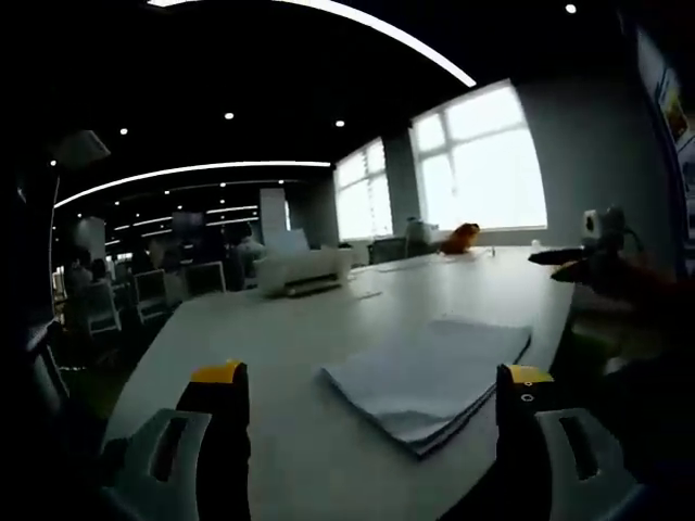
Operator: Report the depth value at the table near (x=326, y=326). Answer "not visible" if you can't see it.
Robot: 49.9 cm.
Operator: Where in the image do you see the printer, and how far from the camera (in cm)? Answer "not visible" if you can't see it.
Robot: (x=304, y=271), 92.7 cm
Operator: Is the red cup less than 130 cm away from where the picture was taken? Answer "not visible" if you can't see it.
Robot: not visible
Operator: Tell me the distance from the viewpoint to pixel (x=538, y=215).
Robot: 182.5 cm.
